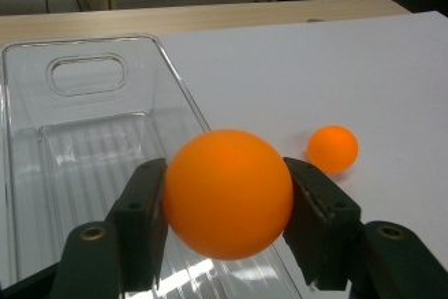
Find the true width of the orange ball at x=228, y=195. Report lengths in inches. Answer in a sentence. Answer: I'd estimate 1.3 inches.
